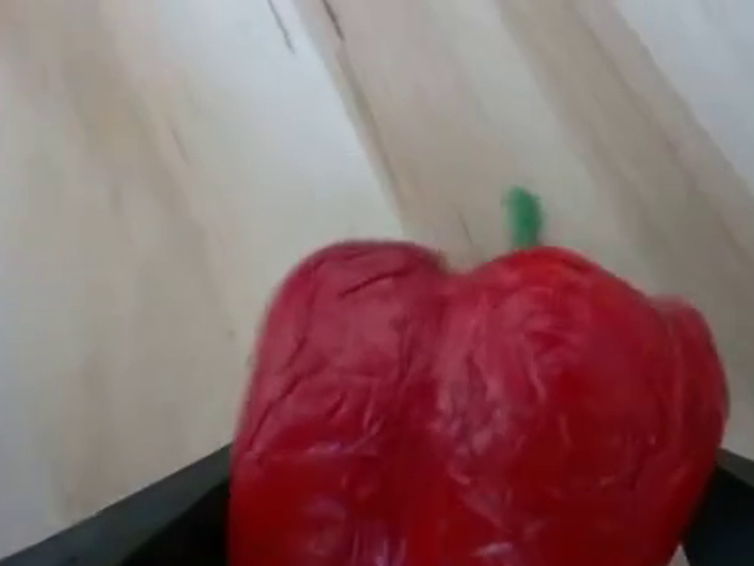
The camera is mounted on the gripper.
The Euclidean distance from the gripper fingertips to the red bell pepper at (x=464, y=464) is 37mm.
